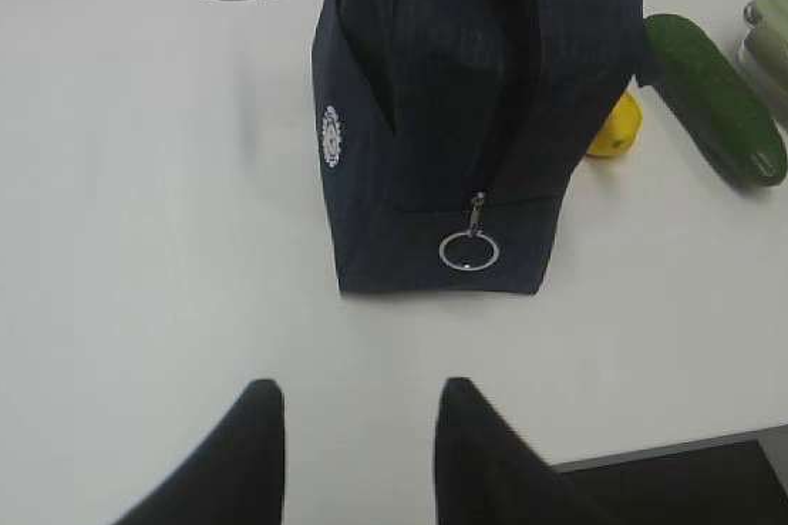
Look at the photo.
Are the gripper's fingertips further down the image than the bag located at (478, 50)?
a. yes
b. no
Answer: a. yes
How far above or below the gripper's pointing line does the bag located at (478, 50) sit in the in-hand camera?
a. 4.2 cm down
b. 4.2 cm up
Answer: b. 4.2 cm up
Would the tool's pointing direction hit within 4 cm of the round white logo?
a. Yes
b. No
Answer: a. Yes
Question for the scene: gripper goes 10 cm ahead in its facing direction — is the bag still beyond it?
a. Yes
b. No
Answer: a. Yes
